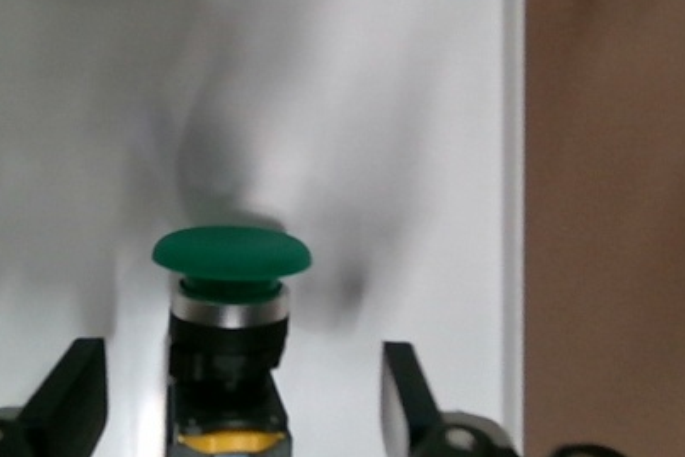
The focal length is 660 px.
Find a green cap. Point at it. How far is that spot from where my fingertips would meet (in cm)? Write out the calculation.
Where the fingertips would meet: at (248, 372), depth ≈ 16.4 cm
Green cap: at (228, 265), depth ≈ 15.4 cm
Ahead = object depth − fingertip depth = 15.4 − 16.4 = -1.0 cm
Right of the fingertips ≈ -0.4 cm
Down from the fingertips ≈ -2.9 cm
Total distance = √(ahead² + right² + down²) = √((-1.0)² + (-0.4)² + (-2.9)²) = 3.1 cm
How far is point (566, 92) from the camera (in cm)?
26.8
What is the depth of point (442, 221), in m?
0.197
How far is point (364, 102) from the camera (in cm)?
19.3
